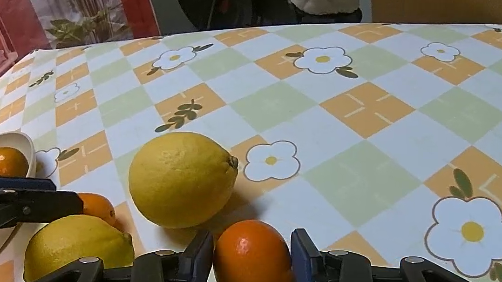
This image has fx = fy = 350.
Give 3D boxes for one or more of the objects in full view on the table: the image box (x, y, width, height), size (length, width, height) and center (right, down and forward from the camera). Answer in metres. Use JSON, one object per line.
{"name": "yellow lemon", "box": [129, 132, 109, 96], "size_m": [0.062, 0.037, 0.053], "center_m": [-0.036, 0.030, 0.197]}

